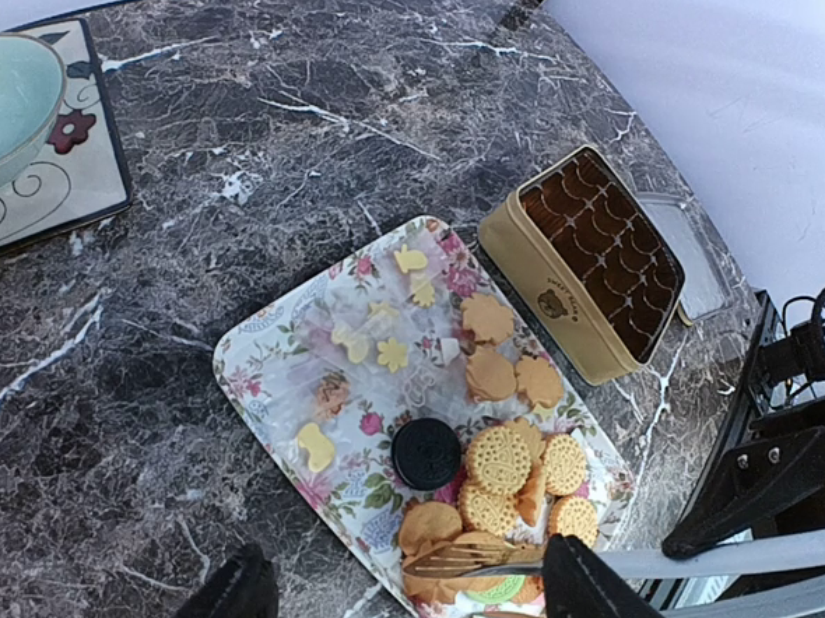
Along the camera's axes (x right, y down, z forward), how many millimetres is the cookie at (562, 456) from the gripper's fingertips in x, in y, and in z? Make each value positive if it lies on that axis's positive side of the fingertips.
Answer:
(120, 56, 246)
